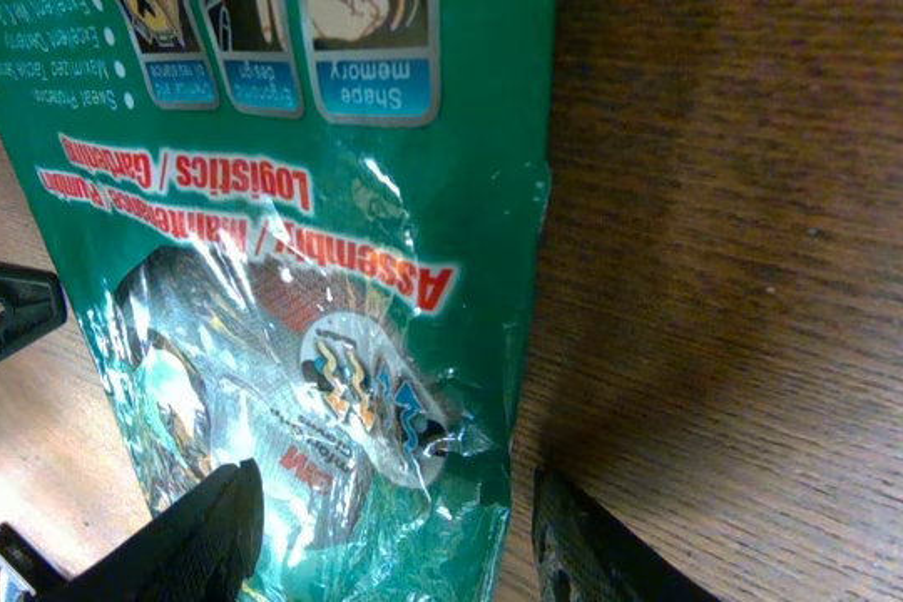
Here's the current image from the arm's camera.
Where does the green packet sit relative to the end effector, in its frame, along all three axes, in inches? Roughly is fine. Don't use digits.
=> One inch to the left / two inches up / zero inches forward
